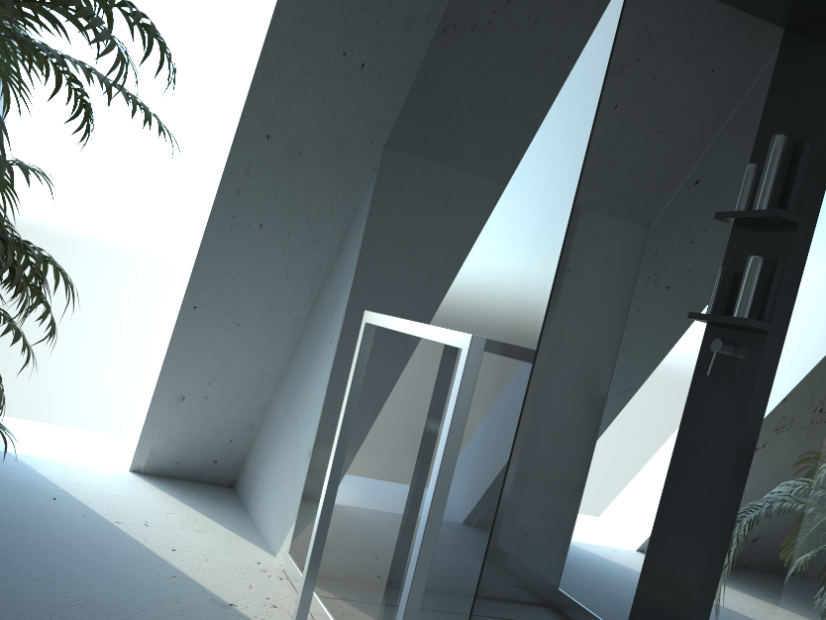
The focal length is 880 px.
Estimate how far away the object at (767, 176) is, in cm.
240.1
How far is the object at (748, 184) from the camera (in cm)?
247.6
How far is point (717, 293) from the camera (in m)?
2.504
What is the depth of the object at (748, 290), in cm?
240.0
